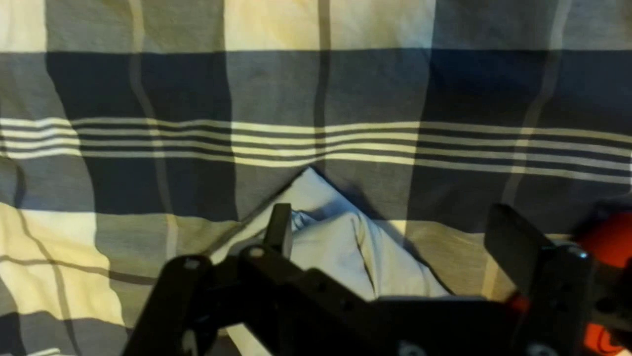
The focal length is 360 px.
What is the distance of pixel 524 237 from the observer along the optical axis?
13.1 centimetres

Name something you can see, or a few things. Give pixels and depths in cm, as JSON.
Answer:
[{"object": "sheet", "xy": [326, 247], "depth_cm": 29.3}]

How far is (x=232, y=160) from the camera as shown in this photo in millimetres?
324

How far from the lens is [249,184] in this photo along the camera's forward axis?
32.9 cm

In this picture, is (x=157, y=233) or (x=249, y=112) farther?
(x=157, y=233)

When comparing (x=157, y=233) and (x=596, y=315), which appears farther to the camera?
(x=157, y=233)

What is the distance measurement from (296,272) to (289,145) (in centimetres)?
21.6

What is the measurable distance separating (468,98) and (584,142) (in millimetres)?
91

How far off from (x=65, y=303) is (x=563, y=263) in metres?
0.51

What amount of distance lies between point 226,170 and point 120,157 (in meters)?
0.11

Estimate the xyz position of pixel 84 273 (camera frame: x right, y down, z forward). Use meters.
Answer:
(-0.262, 0.105, 0.407)

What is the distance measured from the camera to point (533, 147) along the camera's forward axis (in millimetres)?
273

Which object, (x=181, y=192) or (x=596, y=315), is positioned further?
(x=181, y=192)

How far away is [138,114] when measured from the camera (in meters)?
0.32

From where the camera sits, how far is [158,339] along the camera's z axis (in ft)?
0.26

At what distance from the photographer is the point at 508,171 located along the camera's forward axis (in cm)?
28.4

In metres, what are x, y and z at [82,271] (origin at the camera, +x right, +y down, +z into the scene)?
(-0.265, 0.104, 0.407)

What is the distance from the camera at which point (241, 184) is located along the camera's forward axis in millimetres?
331
